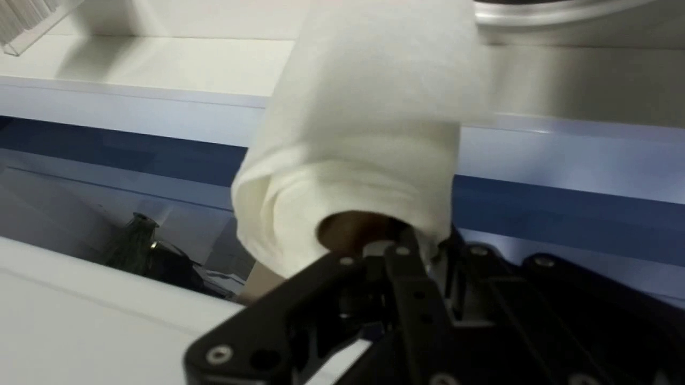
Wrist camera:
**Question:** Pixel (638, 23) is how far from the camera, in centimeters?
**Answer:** 33.5 cm.

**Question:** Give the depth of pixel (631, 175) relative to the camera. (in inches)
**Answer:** 14.2 in.

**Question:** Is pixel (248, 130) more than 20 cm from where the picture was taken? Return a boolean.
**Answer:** True

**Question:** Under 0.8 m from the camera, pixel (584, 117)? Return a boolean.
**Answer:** True

